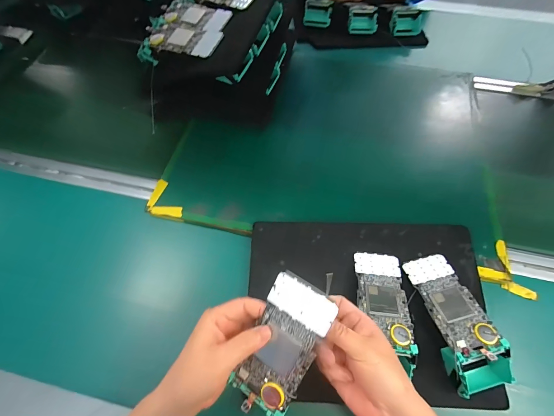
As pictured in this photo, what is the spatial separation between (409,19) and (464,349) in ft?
2.565

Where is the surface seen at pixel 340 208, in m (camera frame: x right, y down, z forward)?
(0.108, 0.001, 0.455)

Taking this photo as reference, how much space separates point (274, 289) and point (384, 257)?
8.75 inches

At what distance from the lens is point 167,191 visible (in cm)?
50.1

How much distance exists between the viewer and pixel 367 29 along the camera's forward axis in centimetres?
71.8

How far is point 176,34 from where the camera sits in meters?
0.510

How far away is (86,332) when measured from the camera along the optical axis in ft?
4.168

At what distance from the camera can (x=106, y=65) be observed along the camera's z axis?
636 millimetres

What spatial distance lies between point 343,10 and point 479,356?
0.817 metres

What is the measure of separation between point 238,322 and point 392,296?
0.217 metres

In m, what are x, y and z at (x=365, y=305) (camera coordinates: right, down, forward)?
(0.120, 0.132, 0.367)

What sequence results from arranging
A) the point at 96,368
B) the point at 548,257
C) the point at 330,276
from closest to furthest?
the point at 330,276, the point at 548,257, the point at 96,368

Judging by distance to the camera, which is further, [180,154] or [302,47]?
[302,47]

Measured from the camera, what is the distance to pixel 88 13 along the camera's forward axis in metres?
0.775

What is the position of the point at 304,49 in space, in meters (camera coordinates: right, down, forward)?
(0.073, -0.422, 0.722)

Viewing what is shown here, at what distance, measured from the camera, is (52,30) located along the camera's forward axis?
0.813 metres

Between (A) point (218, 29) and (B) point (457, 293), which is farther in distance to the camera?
(A) point (218, 29)

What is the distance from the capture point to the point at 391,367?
0.857 feet

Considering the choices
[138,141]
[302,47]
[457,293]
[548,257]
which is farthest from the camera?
[302,47]

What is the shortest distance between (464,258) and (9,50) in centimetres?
112.9

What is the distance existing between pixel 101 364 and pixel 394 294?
5.012 ft

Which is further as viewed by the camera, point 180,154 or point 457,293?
point 180,154

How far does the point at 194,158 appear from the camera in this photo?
0.539m
